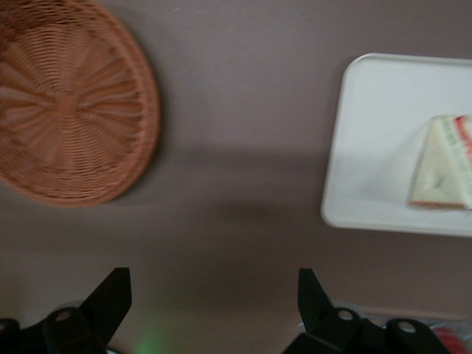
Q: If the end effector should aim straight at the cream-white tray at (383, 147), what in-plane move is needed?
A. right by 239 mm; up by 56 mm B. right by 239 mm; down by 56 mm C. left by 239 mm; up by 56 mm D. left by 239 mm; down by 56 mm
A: A
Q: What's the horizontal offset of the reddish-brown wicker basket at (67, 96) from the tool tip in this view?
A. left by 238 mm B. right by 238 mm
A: A
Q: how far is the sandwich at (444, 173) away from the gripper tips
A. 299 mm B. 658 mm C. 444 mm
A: C
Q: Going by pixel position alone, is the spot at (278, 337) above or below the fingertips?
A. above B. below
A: B
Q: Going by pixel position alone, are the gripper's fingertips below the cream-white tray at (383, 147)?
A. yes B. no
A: A
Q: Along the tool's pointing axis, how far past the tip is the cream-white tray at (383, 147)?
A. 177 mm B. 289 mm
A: B
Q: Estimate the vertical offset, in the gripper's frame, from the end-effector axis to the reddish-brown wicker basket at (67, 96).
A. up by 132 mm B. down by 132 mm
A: A
